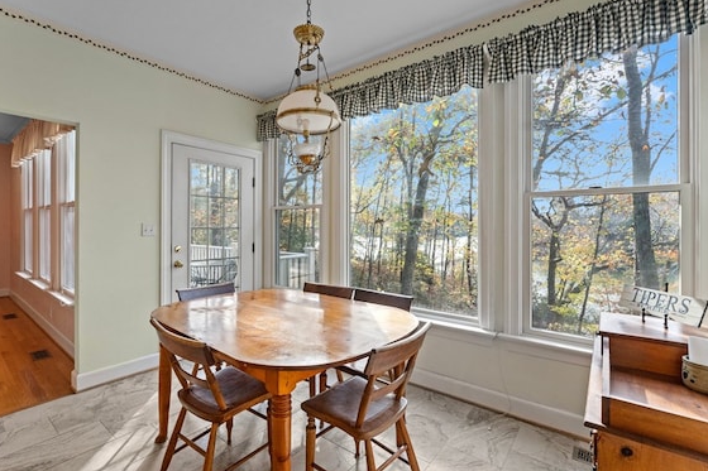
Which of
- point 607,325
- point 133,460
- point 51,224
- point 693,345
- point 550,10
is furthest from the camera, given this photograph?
point 51,224

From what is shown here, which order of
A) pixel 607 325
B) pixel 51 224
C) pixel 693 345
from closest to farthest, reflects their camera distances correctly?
1. pixel 693 345
2. pixel 607 325
3. pixel 51 224

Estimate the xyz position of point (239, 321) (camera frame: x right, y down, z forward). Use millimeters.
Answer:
(-601, 449, 1830)

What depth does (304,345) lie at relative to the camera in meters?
1.50

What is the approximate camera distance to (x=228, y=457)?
1.89 meters

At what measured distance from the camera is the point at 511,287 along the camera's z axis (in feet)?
7.96

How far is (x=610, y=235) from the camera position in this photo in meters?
2.18

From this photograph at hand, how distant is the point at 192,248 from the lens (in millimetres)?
3382

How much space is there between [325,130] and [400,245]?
139 centimetres

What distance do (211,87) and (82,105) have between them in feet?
3.86

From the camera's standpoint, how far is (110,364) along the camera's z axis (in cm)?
279

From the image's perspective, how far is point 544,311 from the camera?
2.38 metres

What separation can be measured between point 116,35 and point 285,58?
1260 mm

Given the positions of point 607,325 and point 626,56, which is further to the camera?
point 626,56

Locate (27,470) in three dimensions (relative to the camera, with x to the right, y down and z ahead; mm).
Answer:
(-1685, 1211, 1747)

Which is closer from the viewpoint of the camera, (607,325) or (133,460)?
(607,325)

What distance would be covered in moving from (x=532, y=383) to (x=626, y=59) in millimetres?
2014

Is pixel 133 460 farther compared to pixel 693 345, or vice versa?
pixel 133 460

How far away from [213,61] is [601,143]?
297 centimetres

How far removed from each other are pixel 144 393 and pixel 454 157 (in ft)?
9.64

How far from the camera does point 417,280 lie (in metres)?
2.94

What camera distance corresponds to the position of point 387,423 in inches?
60.1

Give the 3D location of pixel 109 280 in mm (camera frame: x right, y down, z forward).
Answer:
(-1985, 369, 2785)
